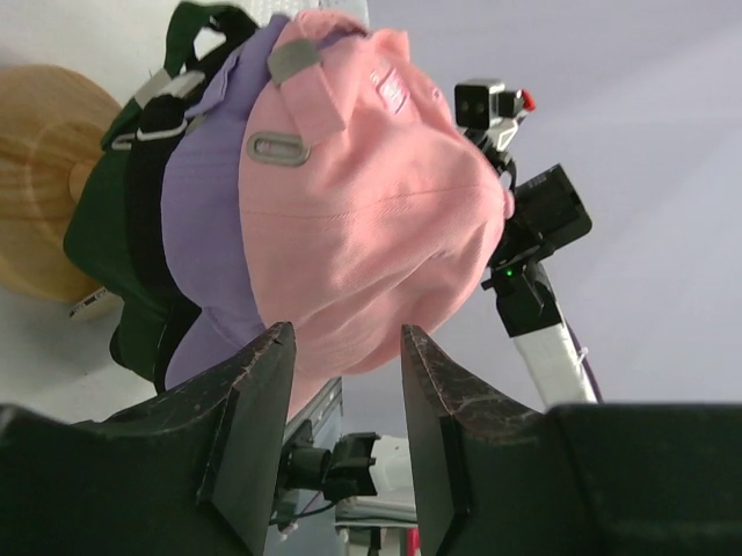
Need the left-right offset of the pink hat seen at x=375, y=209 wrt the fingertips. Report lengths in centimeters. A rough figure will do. 1 cm right
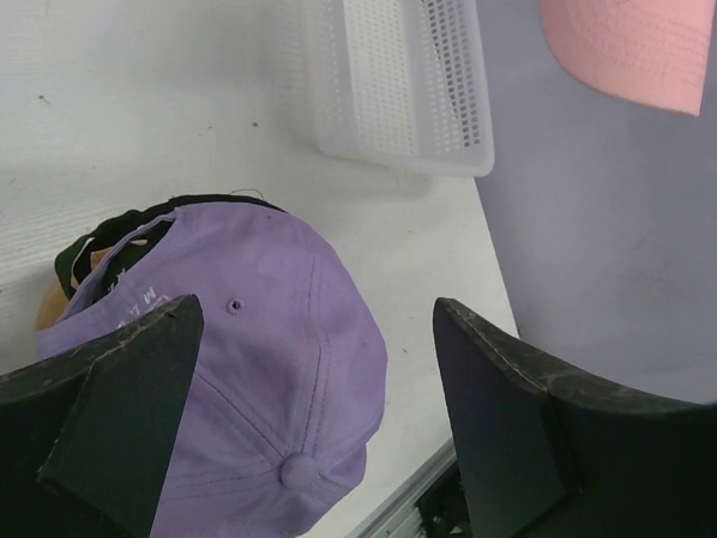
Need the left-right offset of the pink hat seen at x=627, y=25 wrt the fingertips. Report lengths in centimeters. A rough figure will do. 15 cm right
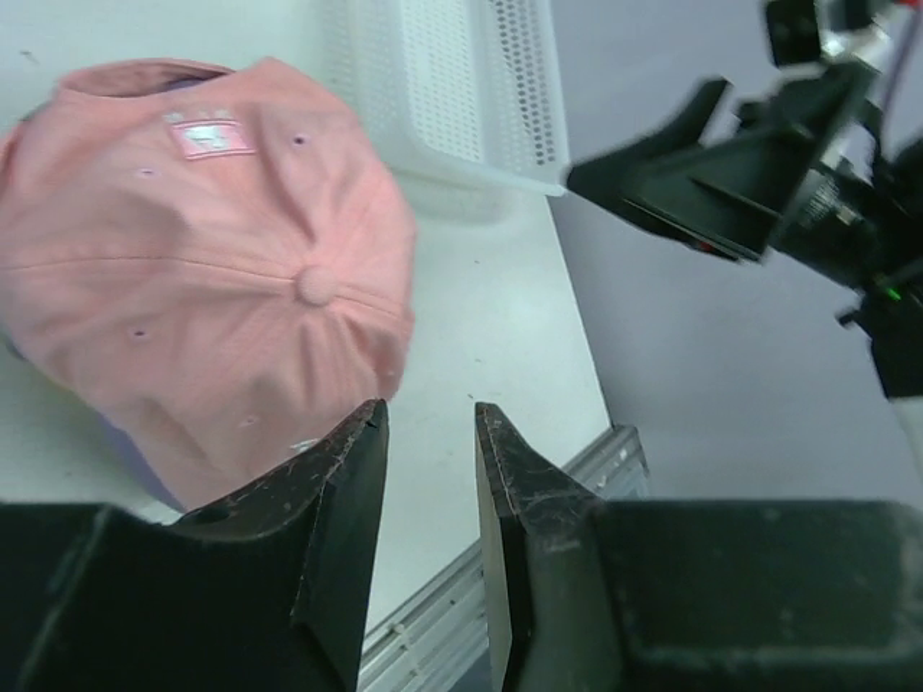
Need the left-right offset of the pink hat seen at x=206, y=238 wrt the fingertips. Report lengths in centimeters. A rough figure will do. 8 cm left
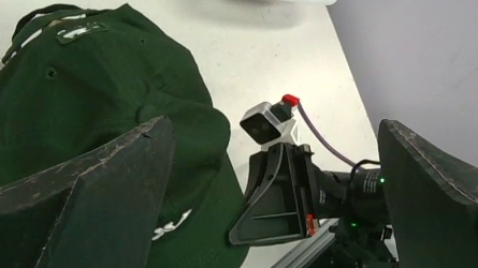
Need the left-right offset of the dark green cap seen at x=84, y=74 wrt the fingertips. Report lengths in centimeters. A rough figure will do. 13 cm left
